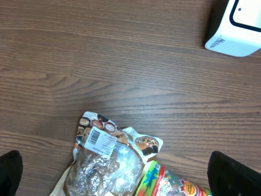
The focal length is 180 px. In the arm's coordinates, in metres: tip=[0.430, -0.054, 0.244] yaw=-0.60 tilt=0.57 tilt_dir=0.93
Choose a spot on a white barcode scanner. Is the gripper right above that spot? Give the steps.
White barcode scanner: at (245, 24)
Spot straight below the gripper: (108, 131)
Error right in the picture: about 0.230 m
Error up in the picture: about 0.184 m
Picture right, in the arm's axes = (cos(yaw), sin(yaw)) = (cos(-0.60), sin(-0.60)) = (0.825, -0.565)
Picture up, in the arm's axes = (-sin(yaw), cos(yaw)) = (0.565, 0.825)
Move = error right * picture right + error up * picture up = 0.230 * (0.825, -0.565) + 0.184 * (0.565, 0.825) = (0.294, 0.022) m
New position = tip + move = (0.430, -0.054) + (0.294, 0.022) = (0.724, -0.032) m
Length of the move = sqrt(0.294^2 + 0.022^2) = 0.295 m
Lined up (within 0.02 m)? 0.295 >= 0.02, so no
